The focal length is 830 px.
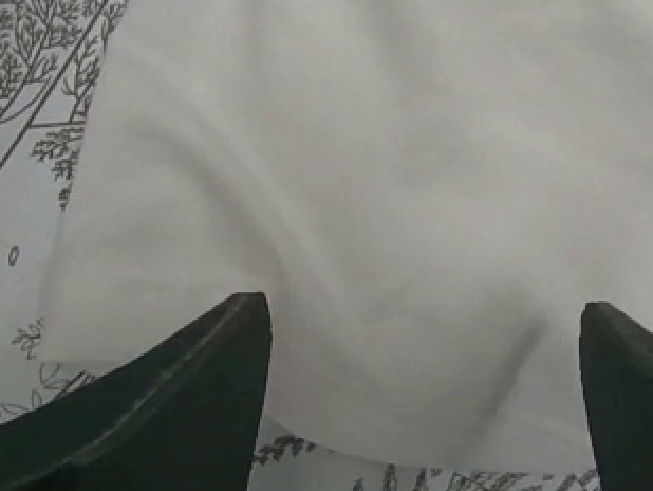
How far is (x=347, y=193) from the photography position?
0.17 m

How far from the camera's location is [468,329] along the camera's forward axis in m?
0.17

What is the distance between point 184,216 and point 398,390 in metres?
0.06

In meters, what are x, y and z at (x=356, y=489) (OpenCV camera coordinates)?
(0.007, 0.056, 0.192)

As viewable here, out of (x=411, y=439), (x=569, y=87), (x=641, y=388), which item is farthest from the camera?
(x=411, y=439)

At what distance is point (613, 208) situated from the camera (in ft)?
0.53

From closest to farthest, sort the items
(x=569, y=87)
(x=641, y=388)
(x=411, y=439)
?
(x=641, y=388) → (x=569, y=87) → (x=411, y=439)

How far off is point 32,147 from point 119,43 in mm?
27

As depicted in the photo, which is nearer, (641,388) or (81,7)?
(641,388)

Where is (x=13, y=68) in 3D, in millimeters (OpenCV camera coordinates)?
(-60, -35, 168)

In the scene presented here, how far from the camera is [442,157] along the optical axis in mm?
161

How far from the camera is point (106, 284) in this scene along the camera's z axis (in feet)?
0.58

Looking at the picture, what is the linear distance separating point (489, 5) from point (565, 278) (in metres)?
0.06

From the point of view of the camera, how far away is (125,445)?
3.37 inches

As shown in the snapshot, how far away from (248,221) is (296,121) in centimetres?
2.3

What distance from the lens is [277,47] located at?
168 mm

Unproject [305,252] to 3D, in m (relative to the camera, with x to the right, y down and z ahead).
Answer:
(-0.004, 0.001, 0.169)

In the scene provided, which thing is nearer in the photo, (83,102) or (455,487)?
(83,102)

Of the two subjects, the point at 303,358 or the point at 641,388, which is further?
the point at 303,358

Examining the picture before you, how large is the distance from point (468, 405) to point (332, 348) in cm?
3.1

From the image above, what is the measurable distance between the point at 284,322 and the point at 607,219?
0.226 ft

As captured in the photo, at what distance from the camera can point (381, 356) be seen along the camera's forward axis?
6.70 inches

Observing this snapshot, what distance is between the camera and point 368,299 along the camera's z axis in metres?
0.17
